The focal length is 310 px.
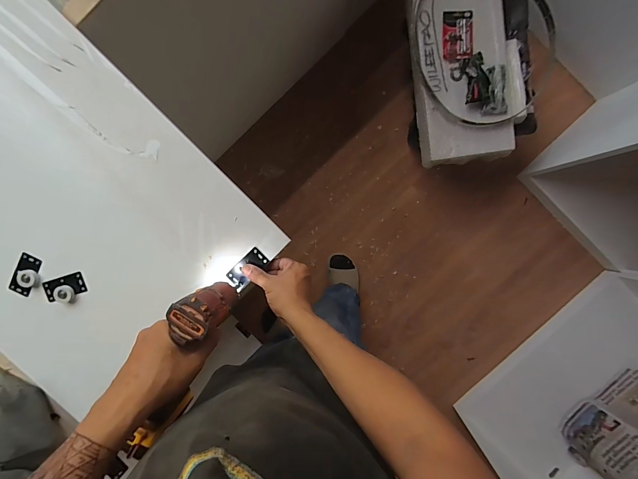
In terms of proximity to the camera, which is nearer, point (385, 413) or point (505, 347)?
point (385, 413)

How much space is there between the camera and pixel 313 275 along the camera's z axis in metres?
1.28

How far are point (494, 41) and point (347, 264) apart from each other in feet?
2.86

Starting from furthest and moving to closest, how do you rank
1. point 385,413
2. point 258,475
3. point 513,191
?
point 513,191, point 385,413, point 258,475

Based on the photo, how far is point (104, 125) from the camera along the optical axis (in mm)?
522

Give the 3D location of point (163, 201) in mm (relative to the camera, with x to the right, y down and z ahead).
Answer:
(-270, -67, 533)

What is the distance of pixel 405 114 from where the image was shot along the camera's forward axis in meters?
1.22

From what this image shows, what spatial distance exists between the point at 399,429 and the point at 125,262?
509mm

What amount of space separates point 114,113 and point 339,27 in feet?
3.42

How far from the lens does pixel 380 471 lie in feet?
1.04

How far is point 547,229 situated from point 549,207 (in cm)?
8.6

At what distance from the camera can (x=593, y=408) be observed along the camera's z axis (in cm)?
115.2

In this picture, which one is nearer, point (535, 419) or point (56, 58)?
point (56, 58)

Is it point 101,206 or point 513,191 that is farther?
point 513,191

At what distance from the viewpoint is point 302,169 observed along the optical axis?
4.164 ft

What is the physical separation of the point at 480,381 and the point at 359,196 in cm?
96.5

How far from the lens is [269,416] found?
32.6 cm

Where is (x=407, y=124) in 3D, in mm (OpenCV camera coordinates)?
(349, -456, 1217)

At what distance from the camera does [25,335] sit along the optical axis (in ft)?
1.86

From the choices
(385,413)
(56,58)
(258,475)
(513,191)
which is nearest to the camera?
(258,475)

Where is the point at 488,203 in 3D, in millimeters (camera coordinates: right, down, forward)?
(667, -141, 1206)

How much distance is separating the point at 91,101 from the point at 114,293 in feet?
1.09

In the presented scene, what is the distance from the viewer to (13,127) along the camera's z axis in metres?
0.53
